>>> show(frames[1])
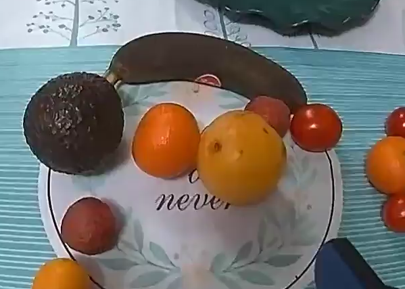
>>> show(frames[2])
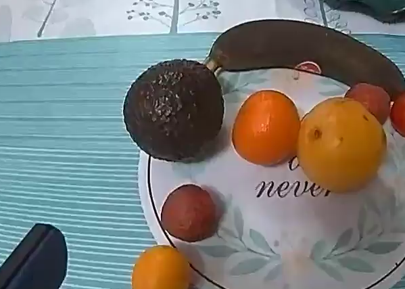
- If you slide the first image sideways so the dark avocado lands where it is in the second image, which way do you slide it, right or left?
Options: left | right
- right
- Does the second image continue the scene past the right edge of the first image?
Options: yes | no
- no
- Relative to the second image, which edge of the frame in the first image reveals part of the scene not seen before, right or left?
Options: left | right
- right
